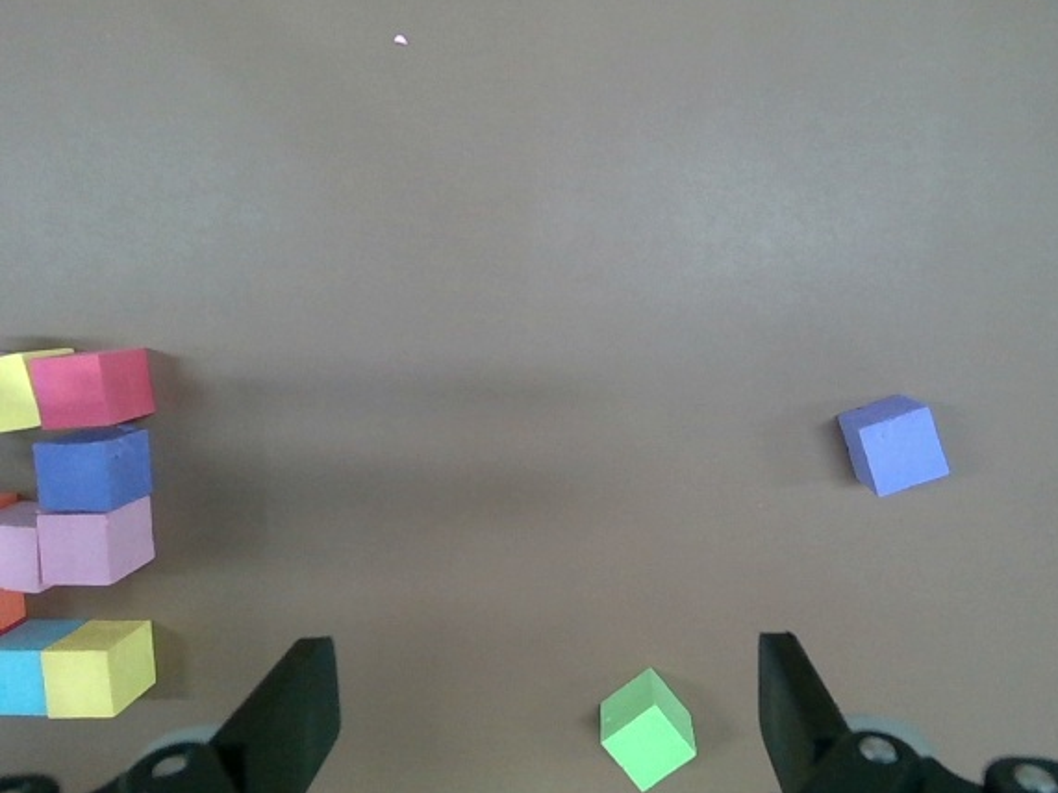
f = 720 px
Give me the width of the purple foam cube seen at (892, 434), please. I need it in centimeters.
Just about 7.0 cm.
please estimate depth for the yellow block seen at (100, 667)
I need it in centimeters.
It's about 62.8 cm away.
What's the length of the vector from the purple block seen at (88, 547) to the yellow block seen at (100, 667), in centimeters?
approx 11.4 cm
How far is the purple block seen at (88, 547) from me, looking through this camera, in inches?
Its depth is about 23.9 in.
